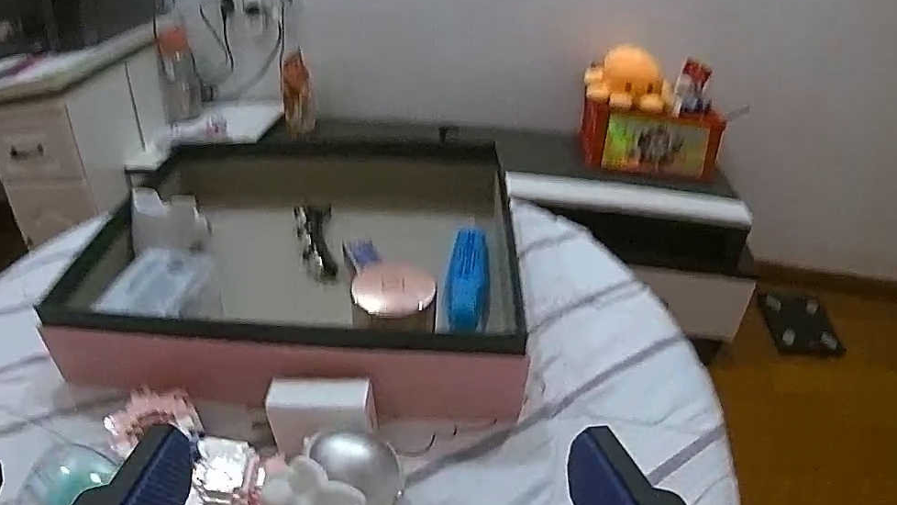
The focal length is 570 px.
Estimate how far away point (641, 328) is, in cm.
33.9
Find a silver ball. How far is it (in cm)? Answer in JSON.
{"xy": [353, 458], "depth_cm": 23.6}
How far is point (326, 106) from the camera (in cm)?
149.8
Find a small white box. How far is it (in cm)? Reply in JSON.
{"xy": [303, 409], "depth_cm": 26.3}
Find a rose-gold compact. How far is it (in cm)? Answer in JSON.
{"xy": [394, 297], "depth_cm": 29.3}
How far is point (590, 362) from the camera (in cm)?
31.9
